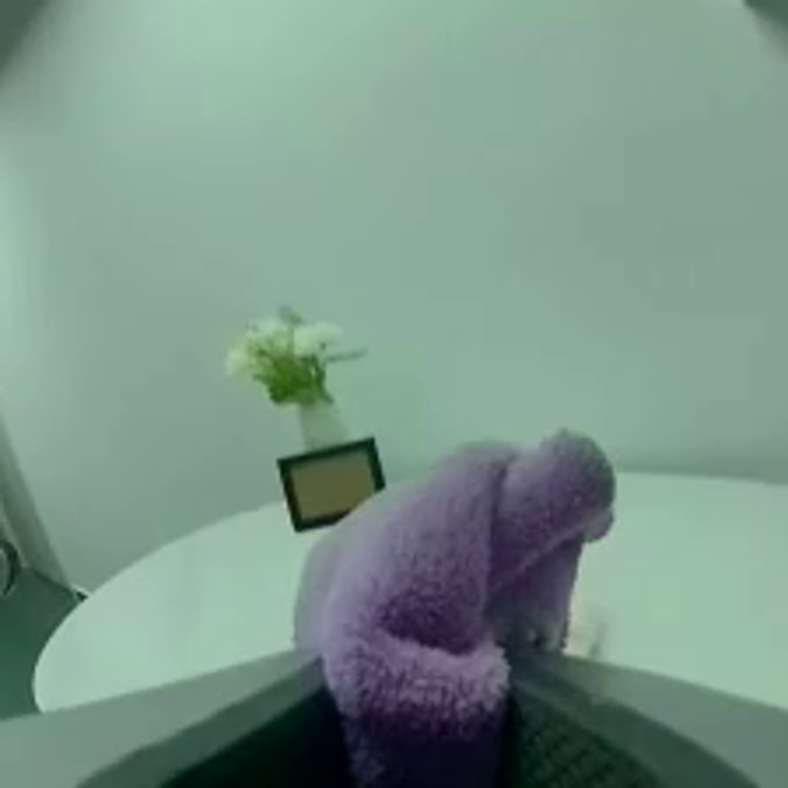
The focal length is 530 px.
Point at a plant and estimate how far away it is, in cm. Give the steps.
Position in the image: (281, 351)
Edge pixels: (251, 327), (325, 380)
Size in pixels = √((325 − 251)² + (380 − 327)²) = 91 px
Real size ≈ 12.8 cm
Distance = focal length × real size ÷ size in pixels = 530 × 12.8 ÷ 91 = 74.5 cm
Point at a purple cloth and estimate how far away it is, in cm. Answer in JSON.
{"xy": [453, 565], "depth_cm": 8.9}
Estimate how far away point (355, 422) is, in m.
0.93
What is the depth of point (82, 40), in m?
1.01
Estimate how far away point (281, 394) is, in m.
0.71
